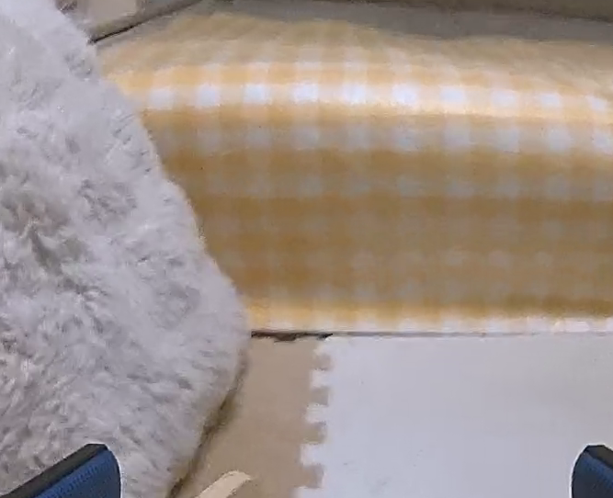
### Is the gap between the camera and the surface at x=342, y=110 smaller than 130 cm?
Yes.

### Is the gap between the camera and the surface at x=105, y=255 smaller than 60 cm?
Yes.

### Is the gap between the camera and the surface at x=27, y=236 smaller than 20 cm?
No.

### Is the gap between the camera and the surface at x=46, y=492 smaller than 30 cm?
Yes.

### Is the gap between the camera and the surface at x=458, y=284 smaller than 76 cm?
Yes.

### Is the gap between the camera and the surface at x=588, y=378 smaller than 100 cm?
Yes.

